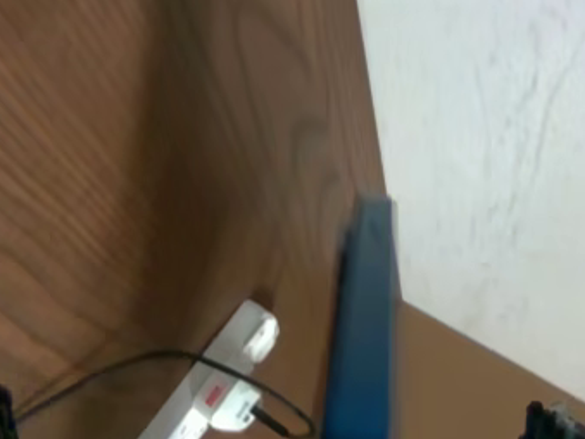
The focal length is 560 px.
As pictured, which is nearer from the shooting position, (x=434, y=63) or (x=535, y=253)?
(x=434, y=63)

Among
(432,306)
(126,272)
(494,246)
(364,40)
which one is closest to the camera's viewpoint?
(126,272)

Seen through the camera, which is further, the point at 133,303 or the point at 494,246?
the point at 494,246

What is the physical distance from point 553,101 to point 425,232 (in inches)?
12.12

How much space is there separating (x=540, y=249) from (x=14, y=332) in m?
0.47

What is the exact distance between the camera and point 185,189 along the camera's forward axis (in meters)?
0.38

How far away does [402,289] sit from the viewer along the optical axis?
905 millimetres

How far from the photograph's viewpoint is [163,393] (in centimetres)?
47.1

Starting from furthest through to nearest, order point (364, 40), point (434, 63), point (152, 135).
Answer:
1. point (364, 40)
2. point (434, 63)
3. point (152, 135)

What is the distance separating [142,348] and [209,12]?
244 mm

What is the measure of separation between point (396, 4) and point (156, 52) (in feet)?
0.65

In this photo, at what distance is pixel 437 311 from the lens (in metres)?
0.89

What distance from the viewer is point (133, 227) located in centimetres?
35.3

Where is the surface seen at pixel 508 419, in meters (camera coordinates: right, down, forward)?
(0.311, 0.289, 0.806)

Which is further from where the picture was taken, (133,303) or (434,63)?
(434,63)

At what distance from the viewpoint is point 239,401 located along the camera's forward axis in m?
0.47

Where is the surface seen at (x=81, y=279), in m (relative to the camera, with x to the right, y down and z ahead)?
(-0.129, 0.036, 0.337)

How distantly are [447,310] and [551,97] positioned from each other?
0.51 metres

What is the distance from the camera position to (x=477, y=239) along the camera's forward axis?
0.62m

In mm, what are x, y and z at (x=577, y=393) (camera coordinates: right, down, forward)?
(399, 244, 785)

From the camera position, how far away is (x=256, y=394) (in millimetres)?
479

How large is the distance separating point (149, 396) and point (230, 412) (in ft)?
0.23

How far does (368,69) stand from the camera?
1.641ft
